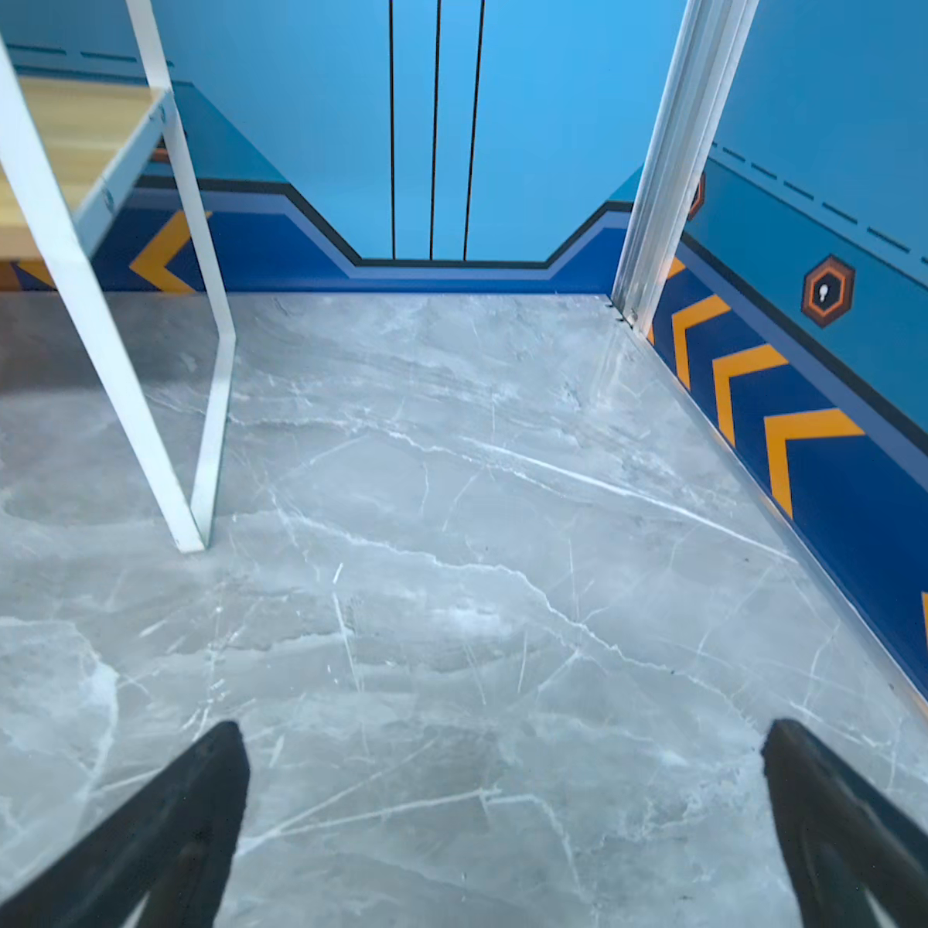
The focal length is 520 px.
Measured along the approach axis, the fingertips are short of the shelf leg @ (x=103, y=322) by 12.2 cm.
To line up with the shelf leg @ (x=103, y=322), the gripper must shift left.
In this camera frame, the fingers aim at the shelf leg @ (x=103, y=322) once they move up.
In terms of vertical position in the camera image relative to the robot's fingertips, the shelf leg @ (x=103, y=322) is further up.
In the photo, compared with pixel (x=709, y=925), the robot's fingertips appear higher.
